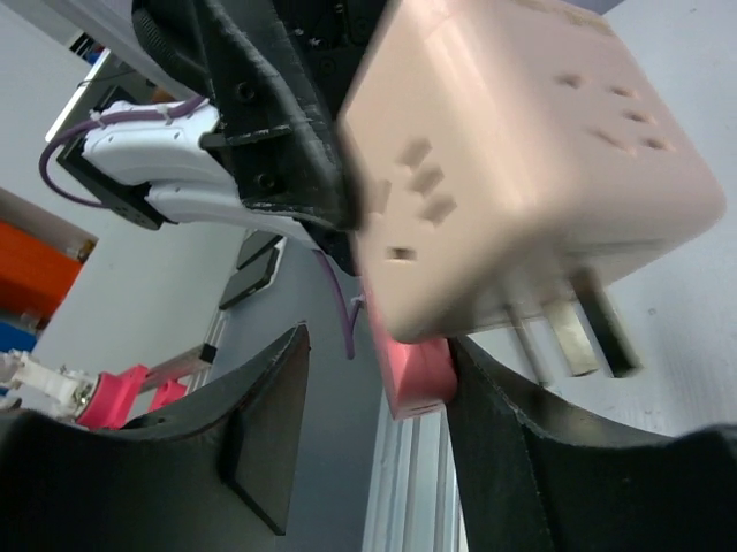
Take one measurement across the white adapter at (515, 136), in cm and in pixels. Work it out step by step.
True size ≈ 6.2 cm
Edge pixels: (362, 205), (647, 79)
Size in the image = √((647 − 362)² + (205 − 79)²) = 312 px
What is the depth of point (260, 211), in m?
0.154
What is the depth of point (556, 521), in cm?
5.9
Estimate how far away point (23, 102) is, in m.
2.147
